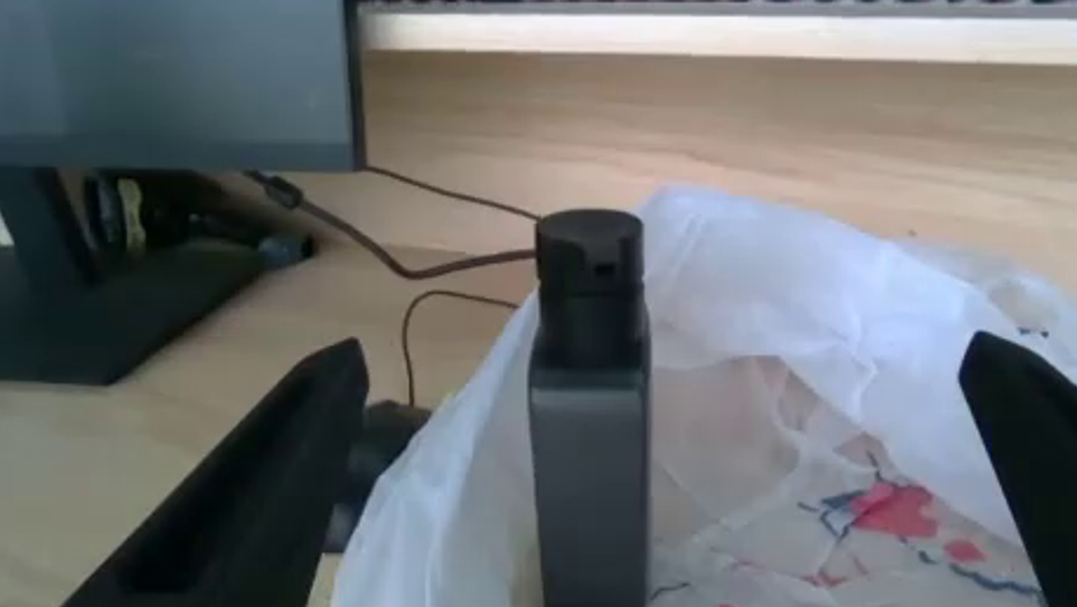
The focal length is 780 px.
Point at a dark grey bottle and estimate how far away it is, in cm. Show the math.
Pixel: (589, 452)
Edge pixels: (530, 421), (650, 421)
Span in pixels = 650 - 530 = 120 px
Physical span ~ 3.5 cm
Depth = focal length * physical span / span in pixels = 780 * 3.5 / 120 = 22.8 cm
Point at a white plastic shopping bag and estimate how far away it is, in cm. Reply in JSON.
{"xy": [875, 347], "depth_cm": 35.9}
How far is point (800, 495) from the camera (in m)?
0.34
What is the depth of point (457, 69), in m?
0.54
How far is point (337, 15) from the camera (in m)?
0.40
